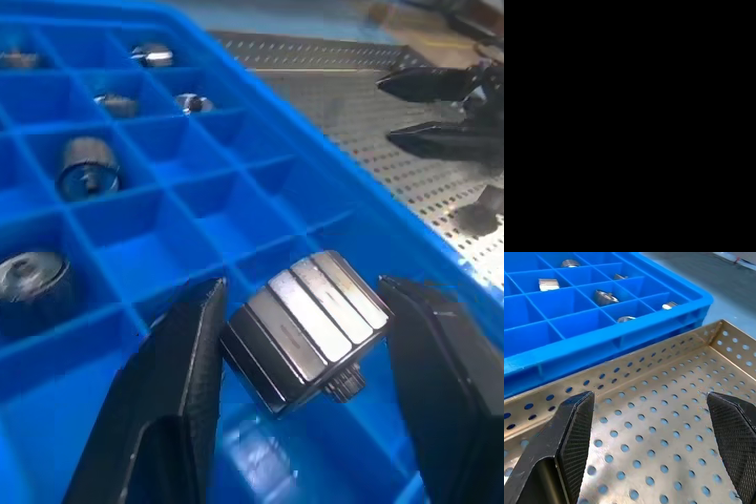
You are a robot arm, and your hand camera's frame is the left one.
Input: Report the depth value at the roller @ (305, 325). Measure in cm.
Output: 8.4cm
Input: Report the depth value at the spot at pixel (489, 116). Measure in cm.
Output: 31.2cm
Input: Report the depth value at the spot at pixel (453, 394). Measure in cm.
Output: 6.5cm
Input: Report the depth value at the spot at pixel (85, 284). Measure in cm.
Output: 17.5cm
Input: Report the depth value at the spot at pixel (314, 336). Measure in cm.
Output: 8.3cm
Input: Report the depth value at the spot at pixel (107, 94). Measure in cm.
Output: 26.2cm
